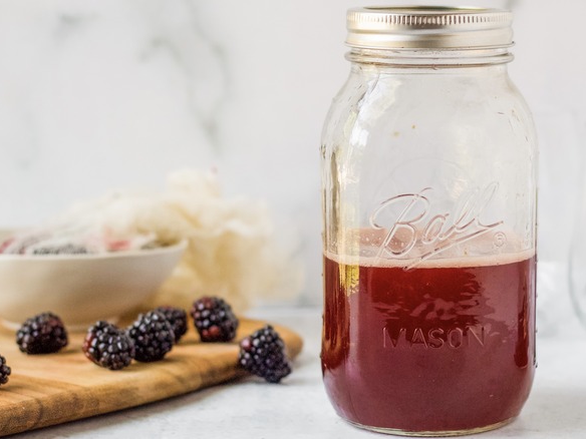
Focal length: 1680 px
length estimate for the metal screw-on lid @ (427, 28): 8.4 centimetres
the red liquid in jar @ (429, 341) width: 11.1 centimetres
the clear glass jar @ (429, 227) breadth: 11.1 centimetres
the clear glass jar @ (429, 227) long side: 22.3 centimetres
